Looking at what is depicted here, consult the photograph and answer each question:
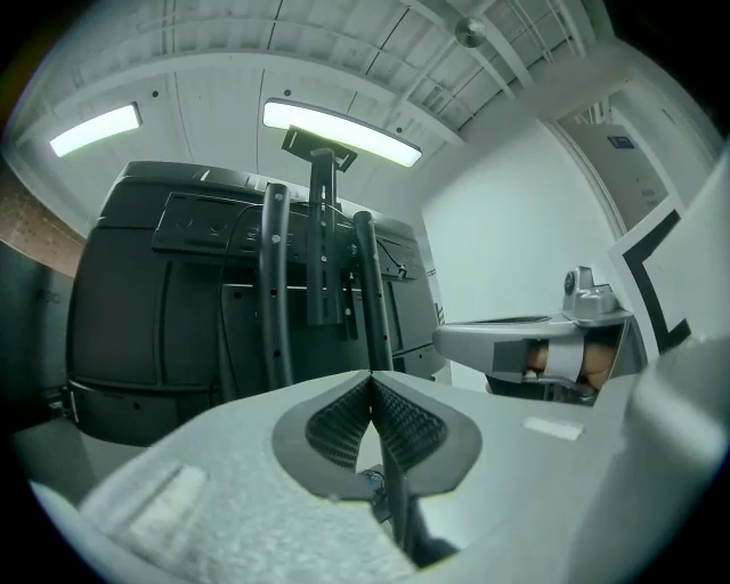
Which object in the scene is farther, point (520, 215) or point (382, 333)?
point (520, 215)

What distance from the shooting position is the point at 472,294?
1251 mm

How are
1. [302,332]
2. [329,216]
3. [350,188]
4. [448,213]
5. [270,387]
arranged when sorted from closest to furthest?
1. [270,387]
2. [302,332]
3. [329,216]
4. [448,213]
5. [350,188]

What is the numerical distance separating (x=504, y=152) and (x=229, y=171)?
1710 millimetres

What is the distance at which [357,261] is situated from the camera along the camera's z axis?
0.411 meters

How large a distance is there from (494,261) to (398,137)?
1.160 meters

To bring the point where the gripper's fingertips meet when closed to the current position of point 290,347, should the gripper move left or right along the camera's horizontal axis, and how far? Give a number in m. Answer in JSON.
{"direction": "left", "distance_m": 0.127}

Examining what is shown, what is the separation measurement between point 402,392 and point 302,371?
28.7 cm

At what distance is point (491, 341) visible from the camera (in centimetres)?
9.1

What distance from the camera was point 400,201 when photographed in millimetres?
2115

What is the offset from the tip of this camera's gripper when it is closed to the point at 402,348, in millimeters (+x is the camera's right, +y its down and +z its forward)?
(99, 138, 412)

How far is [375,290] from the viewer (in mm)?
369

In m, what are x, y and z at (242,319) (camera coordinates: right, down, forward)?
(-0.233, 0.059, 0.275)

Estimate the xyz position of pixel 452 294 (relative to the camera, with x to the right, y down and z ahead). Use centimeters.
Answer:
(73.9, 5.9, 142.5)

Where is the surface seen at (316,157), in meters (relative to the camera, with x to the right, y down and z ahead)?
(-0.146, -0.370, 0.409)

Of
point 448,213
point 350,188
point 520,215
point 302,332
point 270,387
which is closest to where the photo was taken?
point 270,387

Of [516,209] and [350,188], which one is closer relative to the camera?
[516,209]

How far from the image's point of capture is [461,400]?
63mm

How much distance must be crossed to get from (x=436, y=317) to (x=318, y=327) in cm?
51.4

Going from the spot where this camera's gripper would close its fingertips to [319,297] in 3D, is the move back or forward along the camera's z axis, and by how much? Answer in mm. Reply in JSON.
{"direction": "forward", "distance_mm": 220}

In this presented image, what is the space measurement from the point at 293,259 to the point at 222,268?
0.133 m

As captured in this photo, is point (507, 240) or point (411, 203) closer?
point (507, 240)

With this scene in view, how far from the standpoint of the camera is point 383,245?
0.501m

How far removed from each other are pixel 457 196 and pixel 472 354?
1674mm

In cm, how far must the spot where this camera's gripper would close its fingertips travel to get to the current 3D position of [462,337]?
6.1

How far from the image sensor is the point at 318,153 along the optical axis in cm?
41.5

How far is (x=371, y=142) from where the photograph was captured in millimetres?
1016
